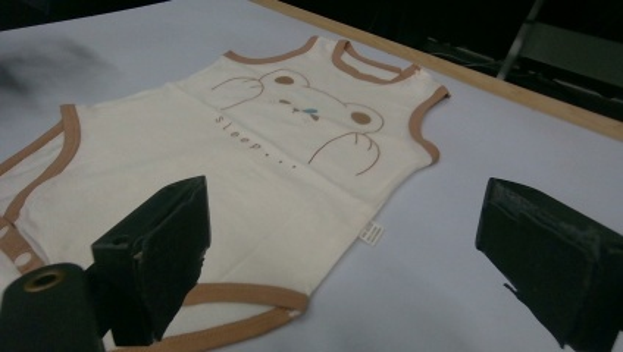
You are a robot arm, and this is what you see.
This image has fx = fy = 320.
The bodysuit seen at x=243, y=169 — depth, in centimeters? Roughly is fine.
27 cm from the camera.
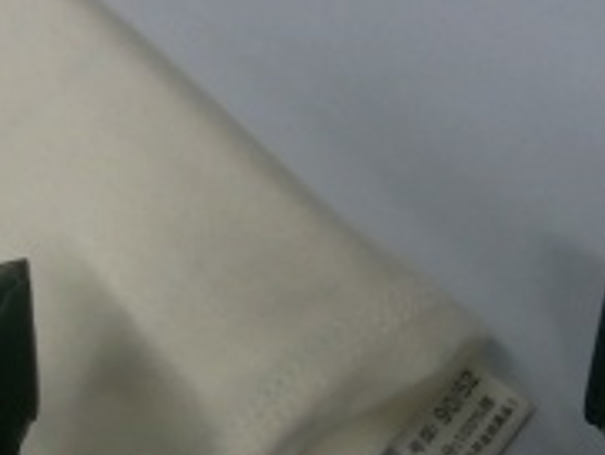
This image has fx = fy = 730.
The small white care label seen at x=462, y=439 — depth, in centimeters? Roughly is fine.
11 cm from the camera.
